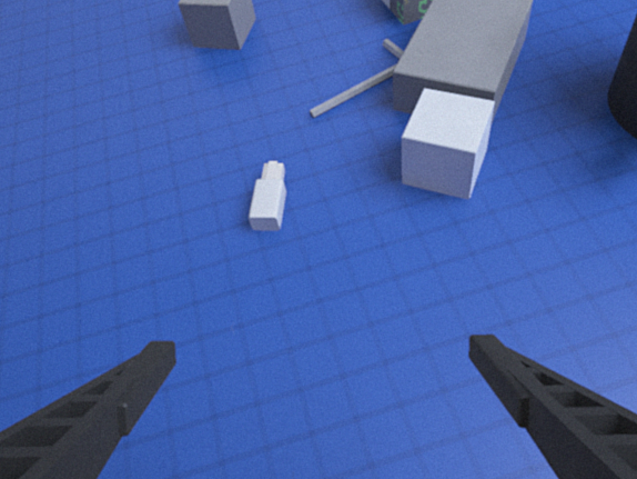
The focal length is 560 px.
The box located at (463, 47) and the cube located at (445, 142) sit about 3.5 in from each other.
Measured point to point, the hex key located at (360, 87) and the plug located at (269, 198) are 4.4 in apart.
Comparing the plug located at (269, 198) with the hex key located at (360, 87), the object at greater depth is the hex key.
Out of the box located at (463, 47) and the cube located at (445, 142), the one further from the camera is the box.
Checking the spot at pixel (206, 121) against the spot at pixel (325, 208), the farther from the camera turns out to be the spot at pixel (206, 121).
